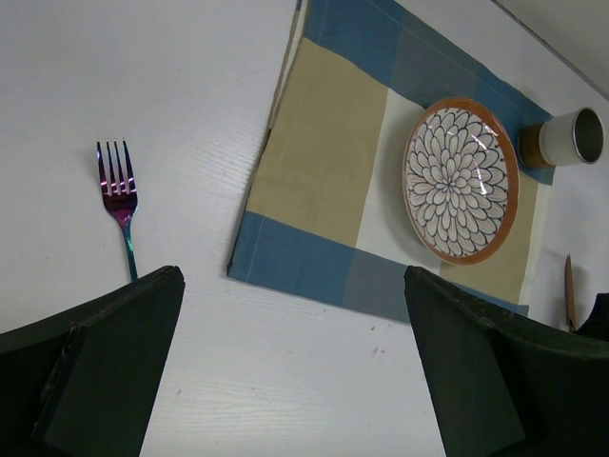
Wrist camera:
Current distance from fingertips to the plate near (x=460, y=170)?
0.408 m
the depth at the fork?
0.310 m
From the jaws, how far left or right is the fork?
left 0.151 m
